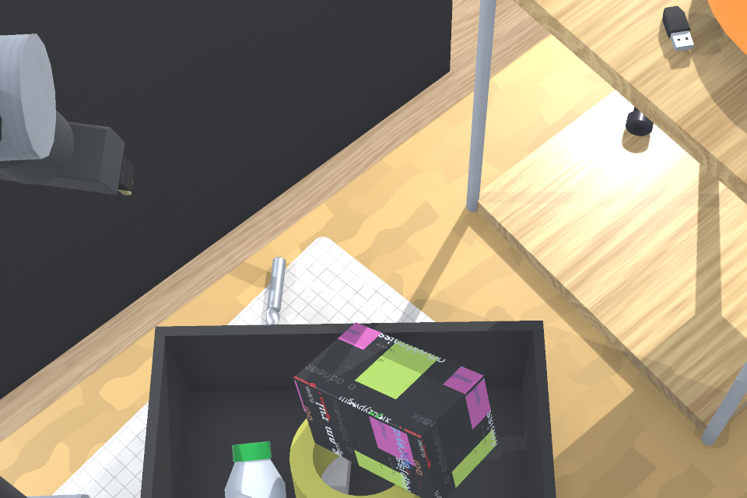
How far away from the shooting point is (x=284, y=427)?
41.07 inches

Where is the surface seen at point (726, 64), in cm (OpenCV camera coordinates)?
(22.9, -11.9, 80.3)

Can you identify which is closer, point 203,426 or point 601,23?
point 601,23

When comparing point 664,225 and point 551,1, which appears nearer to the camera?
point 551,1

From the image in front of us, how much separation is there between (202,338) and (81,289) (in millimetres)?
748

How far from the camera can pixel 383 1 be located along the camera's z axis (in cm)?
168.0

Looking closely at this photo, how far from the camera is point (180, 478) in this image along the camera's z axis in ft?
3.315

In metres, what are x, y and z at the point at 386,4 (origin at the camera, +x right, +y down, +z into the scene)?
(0.018, -0.334, 1.690)

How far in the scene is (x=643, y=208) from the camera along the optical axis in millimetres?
1115

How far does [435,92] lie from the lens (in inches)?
76.46

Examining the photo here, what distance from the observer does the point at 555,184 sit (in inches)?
44.50

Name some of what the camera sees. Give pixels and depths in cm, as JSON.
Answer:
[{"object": "box", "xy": [398, 411], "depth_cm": 85.1}]

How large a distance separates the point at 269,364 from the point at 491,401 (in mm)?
192

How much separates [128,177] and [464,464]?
0.332 meters

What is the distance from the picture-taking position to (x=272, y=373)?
102.5cm

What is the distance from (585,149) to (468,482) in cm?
33.5

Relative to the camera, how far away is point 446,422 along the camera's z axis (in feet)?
2.769

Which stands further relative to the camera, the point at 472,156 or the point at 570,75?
the point at 570,75
